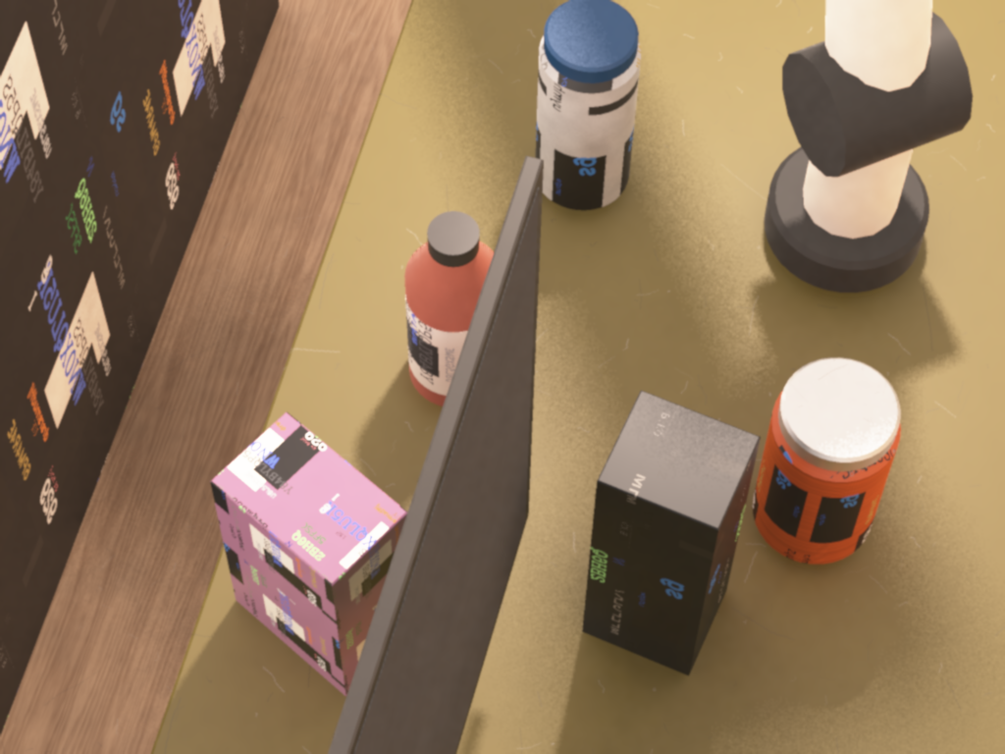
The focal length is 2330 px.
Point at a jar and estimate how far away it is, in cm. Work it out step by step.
Location: (587, 102)
Edges: (537, 102), (635, 106)
Span in pixels = sqrt((635 - 537)^2 + (106 - 102)^2) = 98 px
Real span ≈ 6.1 cm
Depth = focal length * real span / span in pixels = 2330 * 6.1 / 98 = 145.0 cm
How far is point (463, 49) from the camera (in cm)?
159.1
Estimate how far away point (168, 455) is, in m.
2.398
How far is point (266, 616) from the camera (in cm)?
135.9
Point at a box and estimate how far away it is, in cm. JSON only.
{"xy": [665, 530], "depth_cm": 122.1}
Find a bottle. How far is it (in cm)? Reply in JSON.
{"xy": [443, 299], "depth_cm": 135.3}
